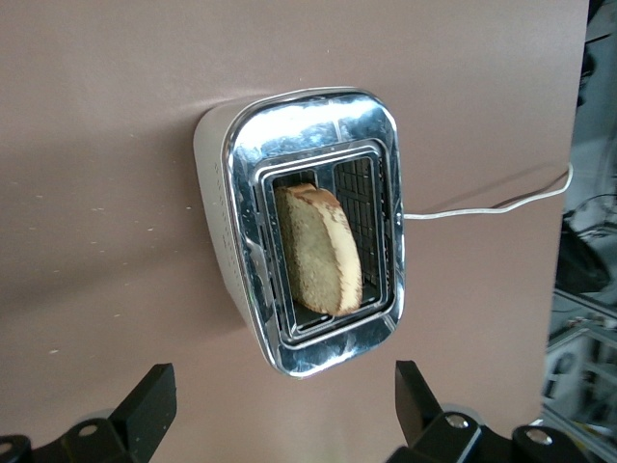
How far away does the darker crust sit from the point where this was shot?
27.6cm
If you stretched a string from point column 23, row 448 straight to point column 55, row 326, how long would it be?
37.5cm
